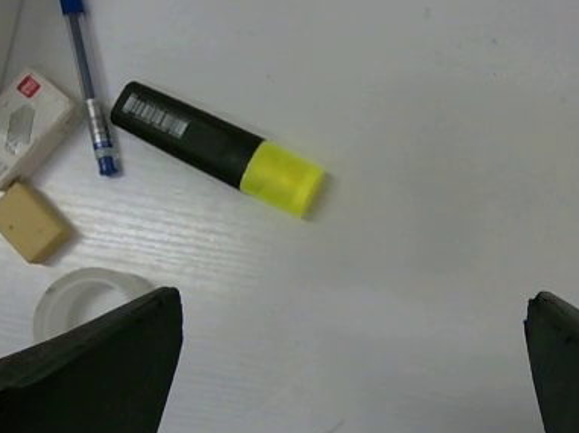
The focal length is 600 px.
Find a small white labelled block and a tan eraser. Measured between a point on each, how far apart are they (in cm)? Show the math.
Small white labelled block: at (14, 128), depth ≈ 27.7 cm
Tan eraser: at (25, 219), depth ≈ 27.5 cm
Offset in the image plane ≈ 4.3 cm
Depth offset = 27.7 - 27.5 = 0.2 cm
Total distance = sqrt(offset in the image plane^2 + depth offset^2) = sqrt(4.3^2 + 0.2^2) = 4.3 cm
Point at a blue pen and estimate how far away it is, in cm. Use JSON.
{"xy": [75, 22], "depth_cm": 29.5}
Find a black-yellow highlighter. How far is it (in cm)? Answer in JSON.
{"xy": [218, 148], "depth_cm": 28.0}
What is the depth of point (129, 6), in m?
0.302
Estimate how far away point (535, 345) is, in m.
0.141
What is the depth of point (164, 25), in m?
0.302
